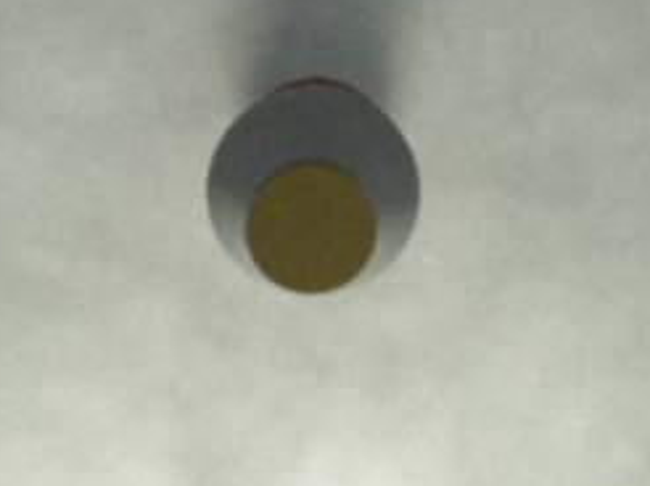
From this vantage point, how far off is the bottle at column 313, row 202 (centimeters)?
Roughly 16.0cm from the viewpoint.
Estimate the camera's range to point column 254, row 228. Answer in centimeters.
That's 16.1cm.
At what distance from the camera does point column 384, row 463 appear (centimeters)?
Estimated at 33.8cm.
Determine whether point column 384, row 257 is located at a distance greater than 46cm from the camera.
Nope
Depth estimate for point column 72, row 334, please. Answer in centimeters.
Maybe 32.1cm.
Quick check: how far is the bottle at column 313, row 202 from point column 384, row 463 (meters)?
Close to 0.213m.
